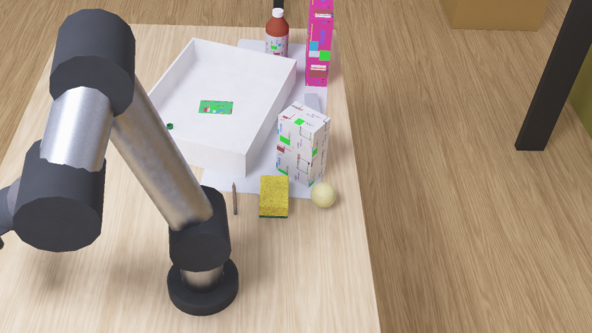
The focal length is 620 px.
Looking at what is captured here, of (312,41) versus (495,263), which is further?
(495,263)

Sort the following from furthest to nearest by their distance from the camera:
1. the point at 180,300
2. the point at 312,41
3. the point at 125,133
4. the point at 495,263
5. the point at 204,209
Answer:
the point at 495,263
the point at 312,41
the point at 180,300
the point at 204,209
the point at 125,133

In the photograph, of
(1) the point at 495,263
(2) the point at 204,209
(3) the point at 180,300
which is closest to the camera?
(2) the point at 204,209

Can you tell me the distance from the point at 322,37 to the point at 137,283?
2.553 ft

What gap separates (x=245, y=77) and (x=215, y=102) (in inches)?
5.43

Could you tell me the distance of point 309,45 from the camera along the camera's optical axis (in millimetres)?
1613

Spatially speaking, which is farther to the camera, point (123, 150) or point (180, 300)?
point (180, 300)

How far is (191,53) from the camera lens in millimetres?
1713

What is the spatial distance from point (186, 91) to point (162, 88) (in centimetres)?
8.7

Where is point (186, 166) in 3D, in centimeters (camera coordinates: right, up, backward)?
(-17.3, -0.1, -97.9)

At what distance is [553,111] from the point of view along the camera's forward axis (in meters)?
2.597

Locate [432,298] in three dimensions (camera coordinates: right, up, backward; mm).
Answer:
(475, -461, -2156)

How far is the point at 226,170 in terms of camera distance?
1.430 m

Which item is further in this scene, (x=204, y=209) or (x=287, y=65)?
(x=287, y=65)

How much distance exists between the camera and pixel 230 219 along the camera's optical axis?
1342mm

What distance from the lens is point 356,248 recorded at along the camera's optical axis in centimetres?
130.3

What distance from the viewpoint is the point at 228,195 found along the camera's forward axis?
1.394 m

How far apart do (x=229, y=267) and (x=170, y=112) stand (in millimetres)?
539

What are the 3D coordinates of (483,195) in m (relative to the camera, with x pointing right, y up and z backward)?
(0.767, -0.120, -2.535)

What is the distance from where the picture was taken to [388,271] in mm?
2233

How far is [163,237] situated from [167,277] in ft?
0.434

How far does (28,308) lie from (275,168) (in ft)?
1.983

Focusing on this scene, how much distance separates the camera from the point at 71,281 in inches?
47.45
